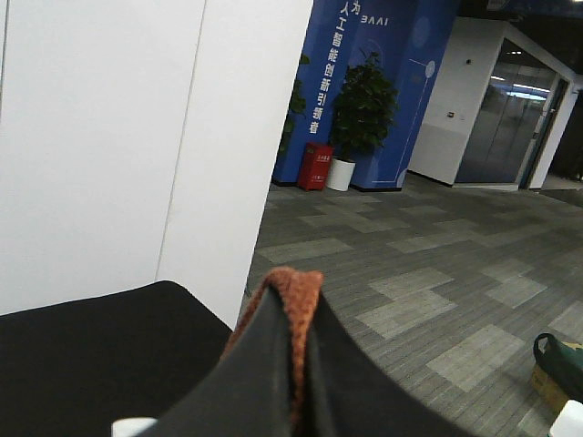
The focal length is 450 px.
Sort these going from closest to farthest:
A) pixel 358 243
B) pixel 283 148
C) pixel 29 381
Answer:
pixel 29 381
pixel 358 243
pixel 283 148

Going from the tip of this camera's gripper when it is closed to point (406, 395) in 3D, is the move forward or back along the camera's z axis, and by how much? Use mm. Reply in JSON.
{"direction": "back", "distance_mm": 50}

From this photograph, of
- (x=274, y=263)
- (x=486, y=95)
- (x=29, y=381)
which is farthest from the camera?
(x=486, y=95)

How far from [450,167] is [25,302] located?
21.741 ft

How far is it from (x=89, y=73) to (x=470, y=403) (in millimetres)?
2197

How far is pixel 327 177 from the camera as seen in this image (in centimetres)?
551.4

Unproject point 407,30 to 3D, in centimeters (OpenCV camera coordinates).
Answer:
(142.8, -204.1, 549.1)

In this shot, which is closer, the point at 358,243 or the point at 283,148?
the point at 358,243

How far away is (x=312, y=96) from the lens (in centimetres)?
507.8

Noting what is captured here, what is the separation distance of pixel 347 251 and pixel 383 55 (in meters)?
2.92

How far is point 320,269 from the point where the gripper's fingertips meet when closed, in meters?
3.17

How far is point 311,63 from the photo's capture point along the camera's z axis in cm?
490.9

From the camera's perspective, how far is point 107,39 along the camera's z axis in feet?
3.05

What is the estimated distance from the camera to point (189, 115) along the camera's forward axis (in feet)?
3.73

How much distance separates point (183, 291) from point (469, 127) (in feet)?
20.59

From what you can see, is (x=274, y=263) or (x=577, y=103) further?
(x=577, y=103)

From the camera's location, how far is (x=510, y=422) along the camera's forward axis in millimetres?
2131

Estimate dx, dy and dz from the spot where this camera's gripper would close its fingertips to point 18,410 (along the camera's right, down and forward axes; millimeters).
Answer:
(-441, 312, 614)

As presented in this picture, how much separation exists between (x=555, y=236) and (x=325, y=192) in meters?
2.94

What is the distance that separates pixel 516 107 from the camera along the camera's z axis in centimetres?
712.9

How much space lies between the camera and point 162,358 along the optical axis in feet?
3.08

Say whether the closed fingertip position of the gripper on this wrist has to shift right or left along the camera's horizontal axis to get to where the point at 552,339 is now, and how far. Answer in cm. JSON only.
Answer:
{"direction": "right", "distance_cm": 132.0}

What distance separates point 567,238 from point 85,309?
19.929 ft

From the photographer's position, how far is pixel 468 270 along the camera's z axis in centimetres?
391.2

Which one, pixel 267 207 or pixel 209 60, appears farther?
pixel 267 207

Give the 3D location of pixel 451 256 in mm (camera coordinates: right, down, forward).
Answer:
(1489, 533, 4166)

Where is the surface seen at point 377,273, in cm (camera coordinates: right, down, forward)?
(66.4, 56.9, 341.0)
